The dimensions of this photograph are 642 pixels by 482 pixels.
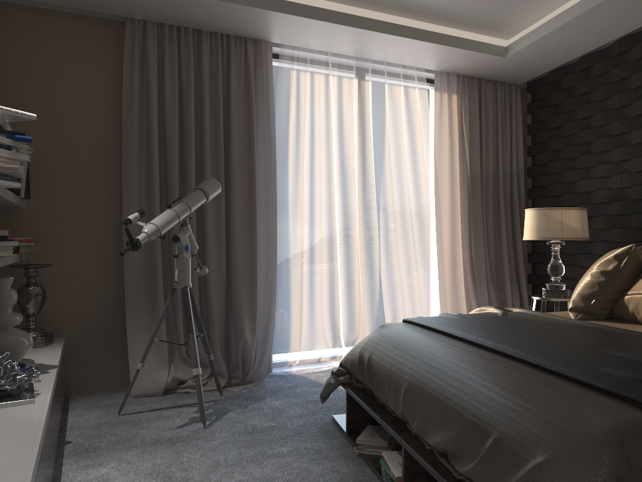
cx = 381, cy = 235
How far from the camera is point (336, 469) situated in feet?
8.00

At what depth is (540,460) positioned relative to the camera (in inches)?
54.0

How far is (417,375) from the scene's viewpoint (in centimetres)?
212

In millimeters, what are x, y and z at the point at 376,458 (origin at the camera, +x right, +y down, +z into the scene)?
(-25, 1008, 2495)

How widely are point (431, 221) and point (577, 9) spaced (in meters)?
2.01

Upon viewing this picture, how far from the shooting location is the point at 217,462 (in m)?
2.51

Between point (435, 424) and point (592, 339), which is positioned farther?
point (592, 339)

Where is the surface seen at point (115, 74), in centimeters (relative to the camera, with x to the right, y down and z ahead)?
(-180, -108, 373)

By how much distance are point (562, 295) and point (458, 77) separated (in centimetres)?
222

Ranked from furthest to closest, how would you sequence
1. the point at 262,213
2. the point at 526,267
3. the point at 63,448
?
the point at 526,267
the point at 262,213
the point at 63,448

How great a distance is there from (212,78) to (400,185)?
1715mm

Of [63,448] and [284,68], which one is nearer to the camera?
[63,448]

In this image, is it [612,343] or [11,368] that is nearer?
[612,343]

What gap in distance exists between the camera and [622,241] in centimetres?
407

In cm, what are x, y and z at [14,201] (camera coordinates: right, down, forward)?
(-199, -18, 299)

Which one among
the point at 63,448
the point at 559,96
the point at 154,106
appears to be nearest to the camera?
the point at 63,448

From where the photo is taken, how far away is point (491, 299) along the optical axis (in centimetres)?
496

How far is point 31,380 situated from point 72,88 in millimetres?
2175

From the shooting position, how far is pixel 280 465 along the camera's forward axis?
97.3 inches

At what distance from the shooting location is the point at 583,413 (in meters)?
1.43

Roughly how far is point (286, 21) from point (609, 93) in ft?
8.00

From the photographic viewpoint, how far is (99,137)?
3.68 metres

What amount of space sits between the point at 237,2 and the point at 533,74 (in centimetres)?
272
